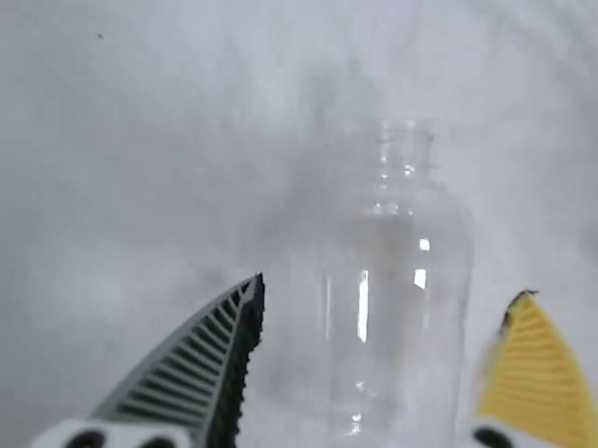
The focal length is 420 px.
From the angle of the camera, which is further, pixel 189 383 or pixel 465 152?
pixel 465 152

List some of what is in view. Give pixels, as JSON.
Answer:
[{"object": "clear bottle", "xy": [397, 281]}]

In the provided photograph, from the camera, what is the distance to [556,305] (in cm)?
13.8

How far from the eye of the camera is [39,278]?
0.144 metres

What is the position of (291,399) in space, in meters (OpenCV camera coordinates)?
(-0.003, 0.061, 0.149)

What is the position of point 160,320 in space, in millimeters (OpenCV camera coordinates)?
(-48, 32, 145)

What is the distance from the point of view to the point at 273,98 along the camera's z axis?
4.98 inches

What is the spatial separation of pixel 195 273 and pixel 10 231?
6.3 cm

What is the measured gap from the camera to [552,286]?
13.6 cm

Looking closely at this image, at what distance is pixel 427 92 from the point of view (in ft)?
0.407

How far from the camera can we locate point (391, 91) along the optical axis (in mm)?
125

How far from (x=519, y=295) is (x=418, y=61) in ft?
0.264

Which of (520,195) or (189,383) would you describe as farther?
(520,195)

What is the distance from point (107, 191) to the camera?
0.136 meters

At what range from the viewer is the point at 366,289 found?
139mm

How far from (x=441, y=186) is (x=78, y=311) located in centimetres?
12.8

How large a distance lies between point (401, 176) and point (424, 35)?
0.040 m
